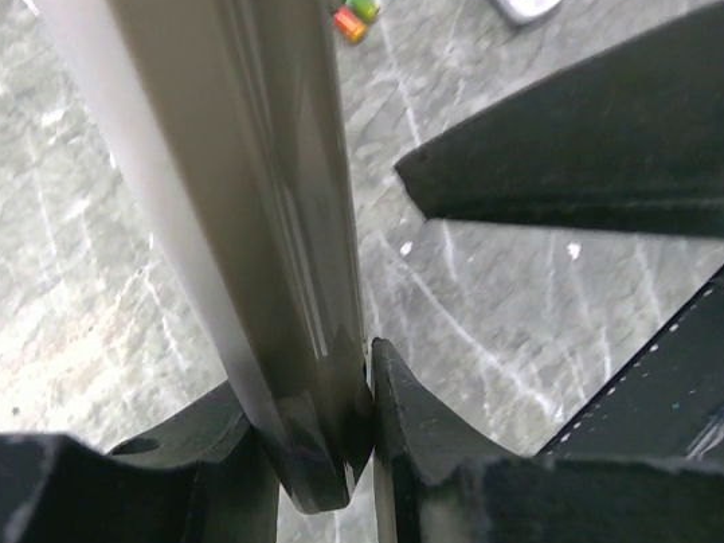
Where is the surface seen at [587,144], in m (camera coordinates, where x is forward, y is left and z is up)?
(0.067, -0.029, 0.016)

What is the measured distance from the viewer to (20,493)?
0.106ft

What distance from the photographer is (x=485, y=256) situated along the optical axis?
0.976ft

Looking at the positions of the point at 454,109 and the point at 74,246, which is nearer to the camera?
the point at 74,246

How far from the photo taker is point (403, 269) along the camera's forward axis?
28.2 centimetres

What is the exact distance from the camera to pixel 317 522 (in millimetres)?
249

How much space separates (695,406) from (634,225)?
318 mm

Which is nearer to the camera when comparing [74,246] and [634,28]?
[74,246]

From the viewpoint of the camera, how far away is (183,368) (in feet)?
0.800

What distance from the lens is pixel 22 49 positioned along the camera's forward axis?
0.813 feet

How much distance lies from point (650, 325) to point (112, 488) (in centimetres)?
34.2

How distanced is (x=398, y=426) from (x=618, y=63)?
0.212 ft

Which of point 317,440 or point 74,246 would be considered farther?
point 74,246

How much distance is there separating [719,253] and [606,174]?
350mm

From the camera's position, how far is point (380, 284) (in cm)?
27.8

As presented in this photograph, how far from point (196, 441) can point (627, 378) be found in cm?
29.7

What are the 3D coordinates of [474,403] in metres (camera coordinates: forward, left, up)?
(0.281, -0.061, -0.071)

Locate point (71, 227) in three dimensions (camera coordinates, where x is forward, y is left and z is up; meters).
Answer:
(0.241, 0.134, 0.020)

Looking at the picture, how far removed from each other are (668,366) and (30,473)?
1.164 feet

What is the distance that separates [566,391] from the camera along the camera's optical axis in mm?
298

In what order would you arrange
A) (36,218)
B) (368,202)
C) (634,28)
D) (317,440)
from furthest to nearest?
(634,28) → (368,202) → (36,218) → (317,440)

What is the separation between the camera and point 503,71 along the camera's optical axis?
0.322 m

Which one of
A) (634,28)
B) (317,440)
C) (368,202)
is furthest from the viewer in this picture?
(634,28)
